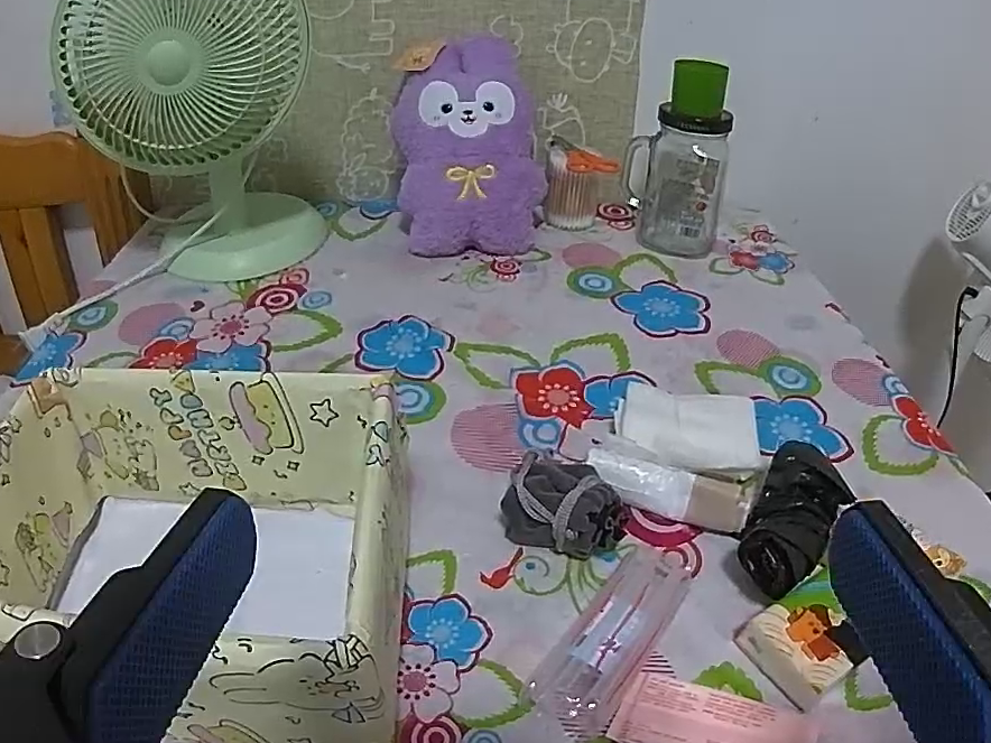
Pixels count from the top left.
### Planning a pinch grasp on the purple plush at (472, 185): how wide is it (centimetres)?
Close to 12.4 cm.

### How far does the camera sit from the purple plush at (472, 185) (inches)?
Looks like 24.5 in.

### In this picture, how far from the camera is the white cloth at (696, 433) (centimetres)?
I'd estimate 40.0 cm.

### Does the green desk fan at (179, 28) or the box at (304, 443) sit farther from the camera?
The green desk fan.

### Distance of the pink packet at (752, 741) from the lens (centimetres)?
24.5 cm from the camera.

